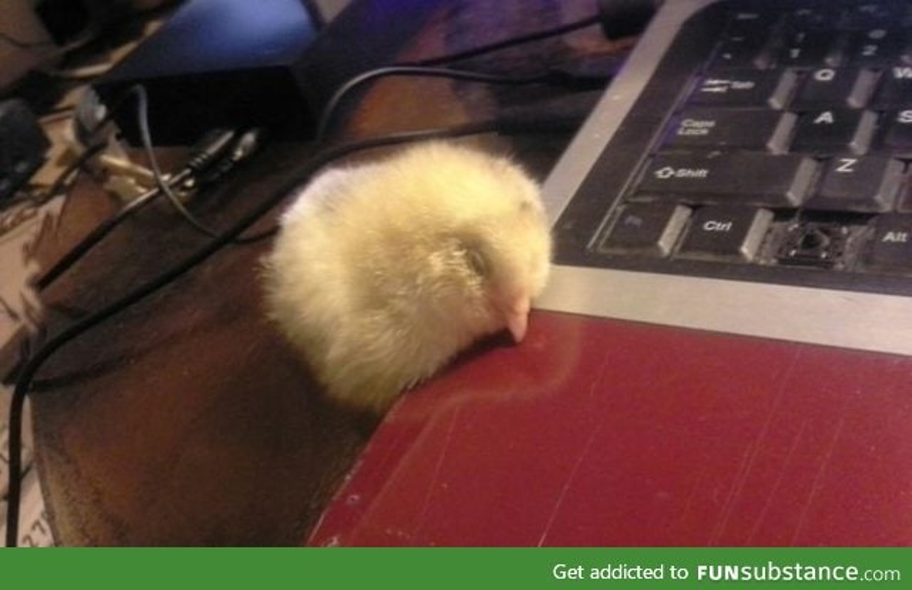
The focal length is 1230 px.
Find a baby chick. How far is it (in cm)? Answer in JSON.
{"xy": [405, 265], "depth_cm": 26.8}
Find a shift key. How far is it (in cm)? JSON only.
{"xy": [728, 178], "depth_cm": 26.3}
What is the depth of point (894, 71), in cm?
27.0
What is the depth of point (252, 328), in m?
0.321
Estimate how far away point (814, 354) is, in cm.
22.9
